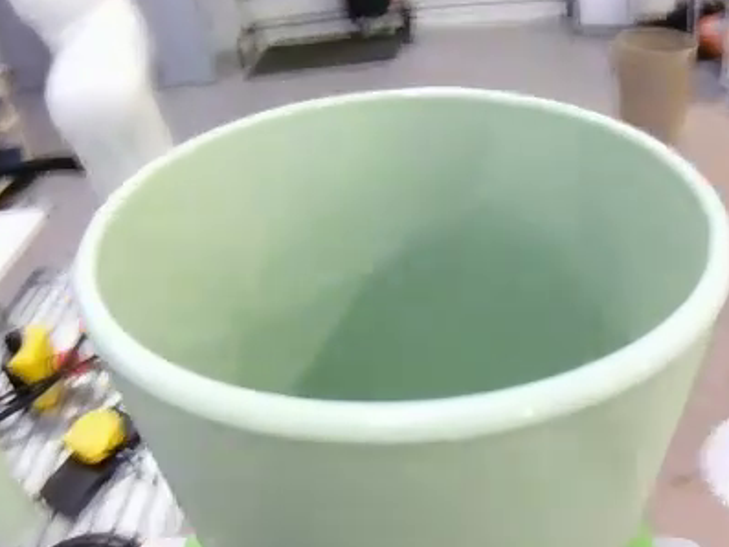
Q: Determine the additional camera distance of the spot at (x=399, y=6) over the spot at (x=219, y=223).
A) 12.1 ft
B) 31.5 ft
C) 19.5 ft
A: A
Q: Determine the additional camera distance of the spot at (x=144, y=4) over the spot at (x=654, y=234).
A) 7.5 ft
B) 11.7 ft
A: B
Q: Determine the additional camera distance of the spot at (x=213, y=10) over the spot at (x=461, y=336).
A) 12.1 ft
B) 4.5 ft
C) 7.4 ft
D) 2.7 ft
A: A
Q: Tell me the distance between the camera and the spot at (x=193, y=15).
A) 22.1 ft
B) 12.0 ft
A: B
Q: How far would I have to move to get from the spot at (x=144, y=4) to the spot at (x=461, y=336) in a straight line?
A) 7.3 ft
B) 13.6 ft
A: B
